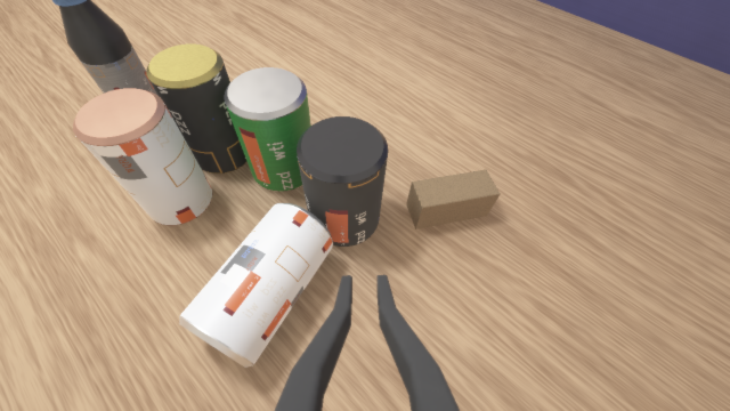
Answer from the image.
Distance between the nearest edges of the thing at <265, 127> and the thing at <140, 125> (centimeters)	4.5 centimeters
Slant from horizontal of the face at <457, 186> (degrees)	0 deg
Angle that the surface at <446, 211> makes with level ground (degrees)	90 deg
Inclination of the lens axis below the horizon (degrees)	55 deg
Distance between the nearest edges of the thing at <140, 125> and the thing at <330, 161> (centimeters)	10.8 centimeters
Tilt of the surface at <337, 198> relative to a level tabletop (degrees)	90 deg
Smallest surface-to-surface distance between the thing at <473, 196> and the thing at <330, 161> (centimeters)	3.3 centimeters
